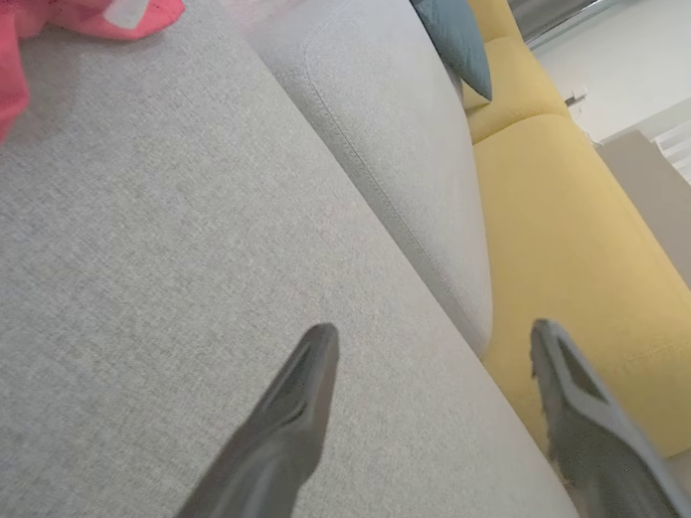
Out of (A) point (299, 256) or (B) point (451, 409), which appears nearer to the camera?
(A) point (299, 256)

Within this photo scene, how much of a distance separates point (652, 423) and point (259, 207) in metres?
0.76

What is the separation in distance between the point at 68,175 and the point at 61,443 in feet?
0.32

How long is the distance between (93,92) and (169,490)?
0.545 feet

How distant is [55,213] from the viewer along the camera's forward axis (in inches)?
7.44

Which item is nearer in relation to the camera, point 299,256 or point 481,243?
point 299,256

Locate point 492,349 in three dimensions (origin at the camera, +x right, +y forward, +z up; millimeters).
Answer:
(268, 851, -165)

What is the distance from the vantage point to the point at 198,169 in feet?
0.86

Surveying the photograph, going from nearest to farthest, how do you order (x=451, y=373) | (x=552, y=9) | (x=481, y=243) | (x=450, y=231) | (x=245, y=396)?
(x=245, y=396) → (x=451, y=373) → (x=450, y=231) → (x=481, y=243) → (x=552, y=9)

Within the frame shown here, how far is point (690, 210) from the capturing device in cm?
122.8

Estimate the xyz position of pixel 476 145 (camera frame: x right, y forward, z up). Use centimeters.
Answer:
(44.5, 162.7, 38.6)

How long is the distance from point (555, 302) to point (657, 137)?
132.3cm

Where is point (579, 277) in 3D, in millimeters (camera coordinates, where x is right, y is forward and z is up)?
(439, 858, -34)

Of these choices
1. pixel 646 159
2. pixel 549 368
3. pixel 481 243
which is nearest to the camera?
pixel 549 368

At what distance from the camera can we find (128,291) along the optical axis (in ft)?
0.65

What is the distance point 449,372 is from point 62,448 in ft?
1.06

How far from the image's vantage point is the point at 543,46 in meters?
3.13

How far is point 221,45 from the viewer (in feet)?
1.17

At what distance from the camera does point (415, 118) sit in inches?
31.57

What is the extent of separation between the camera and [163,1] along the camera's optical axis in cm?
28.0

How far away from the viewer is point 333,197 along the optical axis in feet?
1.27

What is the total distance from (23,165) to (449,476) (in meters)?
0.30

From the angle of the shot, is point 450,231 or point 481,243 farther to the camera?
point 481,243
